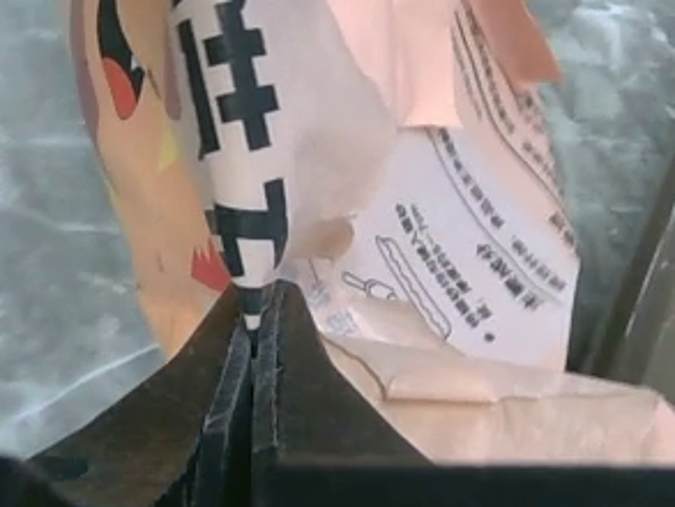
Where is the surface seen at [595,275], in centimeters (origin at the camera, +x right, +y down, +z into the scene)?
(9.2, 0.7, 32.9)

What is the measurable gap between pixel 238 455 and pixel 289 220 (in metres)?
0.040

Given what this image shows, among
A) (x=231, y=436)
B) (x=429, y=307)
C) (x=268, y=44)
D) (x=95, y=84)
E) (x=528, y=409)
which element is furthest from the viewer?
(x=95, y=84)

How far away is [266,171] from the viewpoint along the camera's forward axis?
0.113 meters

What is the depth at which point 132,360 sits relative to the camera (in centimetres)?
30.6

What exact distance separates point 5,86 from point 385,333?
0.195m

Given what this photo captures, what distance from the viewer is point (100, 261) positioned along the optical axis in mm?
303

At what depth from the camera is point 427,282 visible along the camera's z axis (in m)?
0.173

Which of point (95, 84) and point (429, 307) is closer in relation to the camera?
point (429, 307)

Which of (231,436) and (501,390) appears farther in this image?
(501,390)

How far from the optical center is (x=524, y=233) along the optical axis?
0.196 meters

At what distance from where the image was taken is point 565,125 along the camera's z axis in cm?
32.4

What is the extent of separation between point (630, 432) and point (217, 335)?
0.071 metres

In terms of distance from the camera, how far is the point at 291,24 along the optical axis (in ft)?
0.386

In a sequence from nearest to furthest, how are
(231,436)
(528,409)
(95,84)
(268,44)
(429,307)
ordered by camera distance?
(231,436), (268,44), (528,409), (429,307), (95,84)

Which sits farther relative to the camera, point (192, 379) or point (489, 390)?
point (489, 390)

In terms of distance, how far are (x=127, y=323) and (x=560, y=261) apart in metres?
0.162

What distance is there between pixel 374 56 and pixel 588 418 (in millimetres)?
80

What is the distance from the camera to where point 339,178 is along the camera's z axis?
0.428 ft

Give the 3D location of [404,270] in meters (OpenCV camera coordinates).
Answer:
(0.012, 0.003, 0.171)

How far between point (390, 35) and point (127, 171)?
0.201 feet

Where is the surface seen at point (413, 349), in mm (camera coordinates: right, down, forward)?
(13, 16, 156)

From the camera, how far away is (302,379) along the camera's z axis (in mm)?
102
